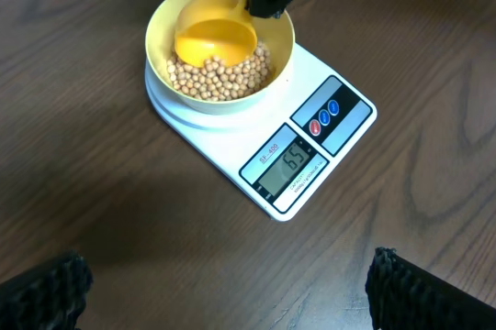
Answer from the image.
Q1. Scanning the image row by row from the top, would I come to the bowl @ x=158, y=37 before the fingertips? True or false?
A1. true

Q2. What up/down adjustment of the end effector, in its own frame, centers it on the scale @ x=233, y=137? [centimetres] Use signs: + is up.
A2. -2.5

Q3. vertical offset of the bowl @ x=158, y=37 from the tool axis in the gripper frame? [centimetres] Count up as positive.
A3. 5.9

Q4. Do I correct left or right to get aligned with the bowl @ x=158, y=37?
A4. left

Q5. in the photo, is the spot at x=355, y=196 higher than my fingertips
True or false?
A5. true

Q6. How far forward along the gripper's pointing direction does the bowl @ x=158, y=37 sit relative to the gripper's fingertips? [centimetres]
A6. 20.0

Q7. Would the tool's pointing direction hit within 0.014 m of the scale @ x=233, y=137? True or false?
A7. false

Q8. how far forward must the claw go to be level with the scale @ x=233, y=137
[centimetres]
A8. 18.5

